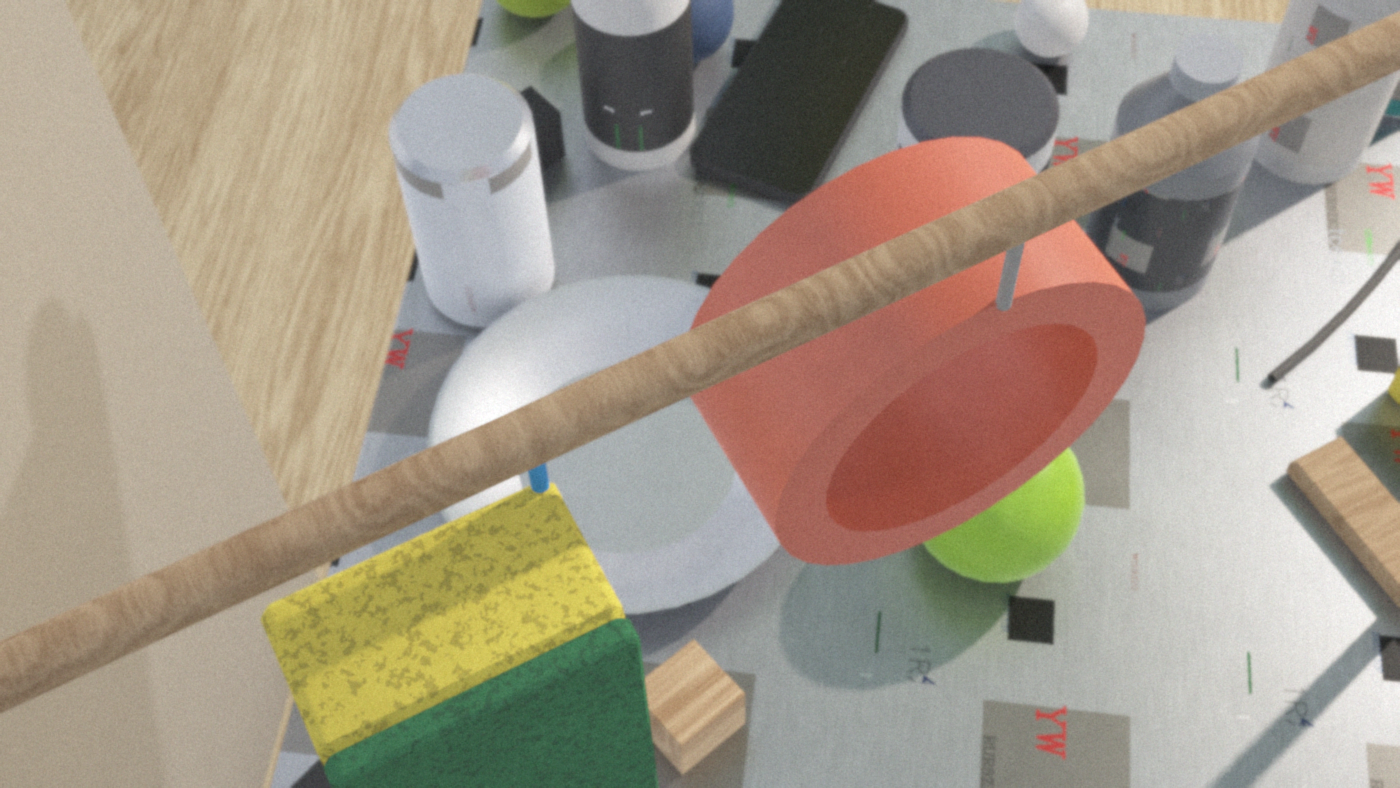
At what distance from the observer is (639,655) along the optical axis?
0.338 meters

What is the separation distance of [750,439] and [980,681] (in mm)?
413

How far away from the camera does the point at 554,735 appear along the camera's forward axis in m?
0.347

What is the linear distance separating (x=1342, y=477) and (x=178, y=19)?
1800 mm

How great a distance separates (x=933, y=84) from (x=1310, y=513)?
10.56 inches

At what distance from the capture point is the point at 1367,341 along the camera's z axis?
0.887 metres

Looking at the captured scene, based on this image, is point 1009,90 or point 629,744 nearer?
point 629,744

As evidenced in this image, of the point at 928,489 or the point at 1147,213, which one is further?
the point at 1147,213

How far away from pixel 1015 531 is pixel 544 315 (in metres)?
0.261

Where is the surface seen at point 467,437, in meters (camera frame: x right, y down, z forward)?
(-0.043, 0.008, 0.327)

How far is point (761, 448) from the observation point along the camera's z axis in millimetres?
410

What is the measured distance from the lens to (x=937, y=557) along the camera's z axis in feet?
2.619

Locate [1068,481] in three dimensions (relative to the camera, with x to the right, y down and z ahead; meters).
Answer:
(0.161, 0.038, 0.777)

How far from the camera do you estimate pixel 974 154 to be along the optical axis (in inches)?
16.37

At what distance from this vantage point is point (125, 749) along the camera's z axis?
1.359 metres

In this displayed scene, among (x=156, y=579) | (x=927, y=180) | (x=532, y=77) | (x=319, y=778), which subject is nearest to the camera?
(x=156, y=579)

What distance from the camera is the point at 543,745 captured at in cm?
34.9

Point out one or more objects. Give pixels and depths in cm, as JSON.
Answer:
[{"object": "bottle", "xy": [1185, 205], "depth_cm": 82.9}, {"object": "can", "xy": [473, 195], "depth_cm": 80.9}]
